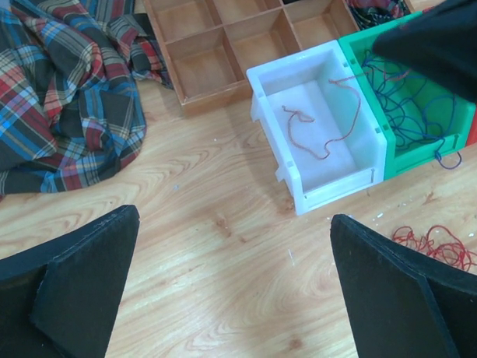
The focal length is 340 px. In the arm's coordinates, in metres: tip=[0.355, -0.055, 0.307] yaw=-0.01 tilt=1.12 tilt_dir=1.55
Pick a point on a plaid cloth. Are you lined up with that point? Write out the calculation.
Plaid cloth: at (21, 117)
Spot straight below the gripper: (232, 245)
Gap right in the image: about -0.254 m
Gap up in the image: about 0.141 m
Image right, in the arm's axes = (cos(yaw), sin(yaw)) = (cos(-0.01), sin(-0.01)) = (1.000, -0.010)
Image up, in the arm's axes = (-sin(yaw), cos(yaw)) = (0.010, 1.000)
Move = gap right * image right + gap up * image up = -0.254 * (1.000, -0.010) + 0.141 * (0.010, 1.000) = (-0.253, 0.144) m
Target = tip + move = (0.355, -0.055) + (-0.253, 0.144) = (0.102, 0.089) m
Distance to move = sqrt((-0.253)^2 + 0.144^2) = 0.291 m
Lined up (within 0.02 m)? 0.291 >= 0.02, so no
